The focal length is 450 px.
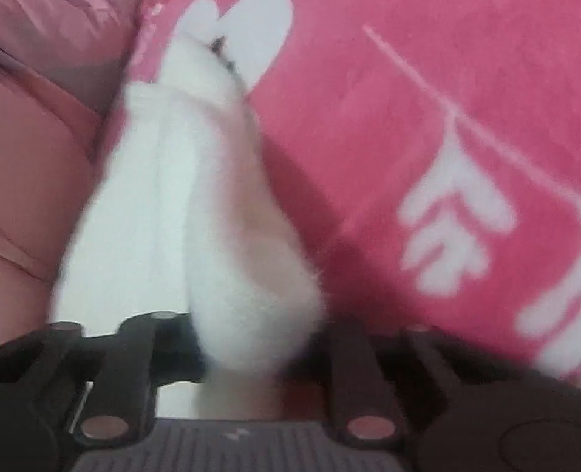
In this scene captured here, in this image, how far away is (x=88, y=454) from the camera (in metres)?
0.051

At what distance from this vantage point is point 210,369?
97mm

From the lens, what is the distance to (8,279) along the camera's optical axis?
1.205 ft

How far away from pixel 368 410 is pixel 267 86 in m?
0.157

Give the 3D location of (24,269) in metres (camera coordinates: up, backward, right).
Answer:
(-0.036, -0.379, -0.252)

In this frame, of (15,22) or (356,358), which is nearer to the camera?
(356,358)

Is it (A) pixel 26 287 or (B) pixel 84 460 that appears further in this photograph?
(A) pixel 26 287

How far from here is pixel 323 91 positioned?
159 millimetres

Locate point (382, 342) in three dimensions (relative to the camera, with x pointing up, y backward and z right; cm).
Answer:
(-2.2, -9.0, 1.9)

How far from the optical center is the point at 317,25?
0.171 metres

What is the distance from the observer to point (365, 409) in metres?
0.065

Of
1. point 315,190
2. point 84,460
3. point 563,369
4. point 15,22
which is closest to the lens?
point 84,460

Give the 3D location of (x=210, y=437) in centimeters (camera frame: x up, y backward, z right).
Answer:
(-2.9, -5.9, -1.0)

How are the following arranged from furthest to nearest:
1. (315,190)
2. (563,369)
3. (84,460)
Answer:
(315,190), (563,369), (84,460)

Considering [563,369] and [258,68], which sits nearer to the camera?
[563,369]

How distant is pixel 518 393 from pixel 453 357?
2.0 centimetres

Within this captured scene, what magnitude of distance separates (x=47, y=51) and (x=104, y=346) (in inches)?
17.74

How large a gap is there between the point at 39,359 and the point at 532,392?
0.085 metres

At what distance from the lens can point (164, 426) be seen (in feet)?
0.197

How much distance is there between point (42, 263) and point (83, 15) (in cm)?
28.2

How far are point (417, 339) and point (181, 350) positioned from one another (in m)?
0.049

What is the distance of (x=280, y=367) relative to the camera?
0.312ft

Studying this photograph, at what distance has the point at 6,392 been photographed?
0.190ft
